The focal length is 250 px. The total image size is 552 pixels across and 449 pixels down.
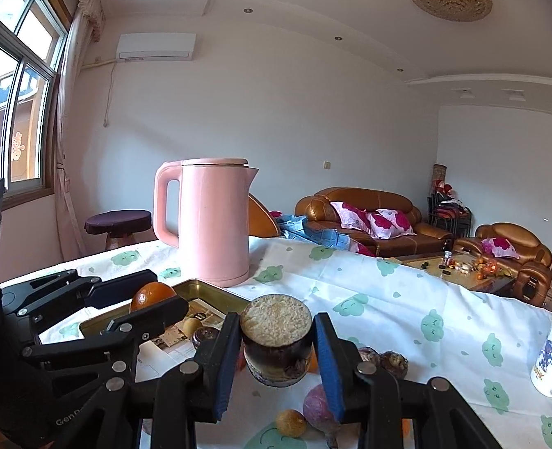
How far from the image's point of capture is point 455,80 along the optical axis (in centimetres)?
259.8

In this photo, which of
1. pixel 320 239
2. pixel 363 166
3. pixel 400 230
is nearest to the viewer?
pixel 320 239

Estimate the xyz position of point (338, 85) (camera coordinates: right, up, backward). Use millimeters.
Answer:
(800, 1838, -2882)

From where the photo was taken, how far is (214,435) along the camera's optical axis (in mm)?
153

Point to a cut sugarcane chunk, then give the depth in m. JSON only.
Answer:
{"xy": [277, 347], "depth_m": 0.097}

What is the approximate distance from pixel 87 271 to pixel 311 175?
277.3 centimetres

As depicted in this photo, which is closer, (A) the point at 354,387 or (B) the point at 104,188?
(A) the point at 354,387

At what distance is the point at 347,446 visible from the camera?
0.474 ft

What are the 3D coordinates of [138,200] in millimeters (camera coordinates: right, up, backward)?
(-1360, 275, -2234)

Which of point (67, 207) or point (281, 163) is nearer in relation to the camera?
point (67, 207)

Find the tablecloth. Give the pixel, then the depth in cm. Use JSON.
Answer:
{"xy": [416, 312], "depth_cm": 35.4}

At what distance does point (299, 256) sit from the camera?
1.658 feet

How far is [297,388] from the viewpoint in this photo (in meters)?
0.22

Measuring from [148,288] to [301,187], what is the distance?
2857 millimetres

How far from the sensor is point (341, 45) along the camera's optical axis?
269.9 cm

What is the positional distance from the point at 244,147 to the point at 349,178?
1439mm

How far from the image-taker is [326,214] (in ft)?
8.57

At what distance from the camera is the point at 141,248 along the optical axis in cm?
52.3

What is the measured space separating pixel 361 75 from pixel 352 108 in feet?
2.02
